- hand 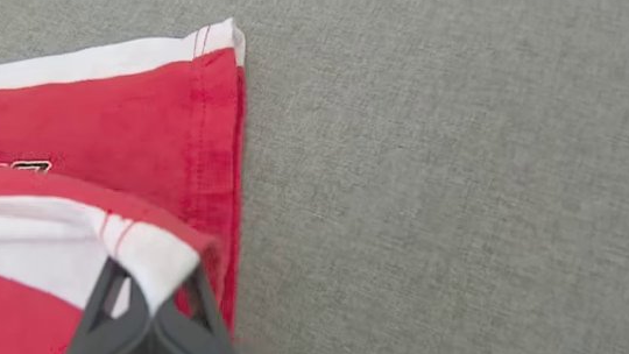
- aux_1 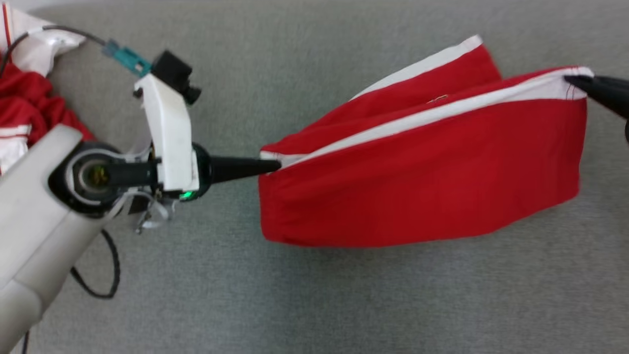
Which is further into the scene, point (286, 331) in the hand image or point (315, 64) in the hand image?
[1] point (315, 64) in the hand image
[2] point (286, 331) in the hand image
1
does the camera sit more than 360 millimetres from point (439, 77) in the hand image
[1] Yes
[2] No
2
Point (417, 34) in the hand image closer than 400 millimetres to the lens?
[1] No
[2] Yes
2
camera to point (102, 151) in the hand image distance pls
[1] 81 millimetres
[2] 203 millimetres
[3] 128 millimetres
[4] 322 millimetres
2
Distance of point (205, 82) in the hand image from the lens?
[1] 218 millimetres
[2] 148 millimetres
1
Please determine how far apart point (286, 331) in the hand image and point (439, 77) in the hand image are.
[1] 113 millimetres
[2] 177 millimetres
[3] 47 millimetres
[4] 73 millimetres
1
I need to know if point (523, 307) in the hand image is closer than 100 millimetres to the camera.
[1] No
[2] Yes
1
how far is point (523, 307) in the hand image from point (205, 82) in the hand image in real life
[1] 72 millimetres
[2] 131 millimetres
2
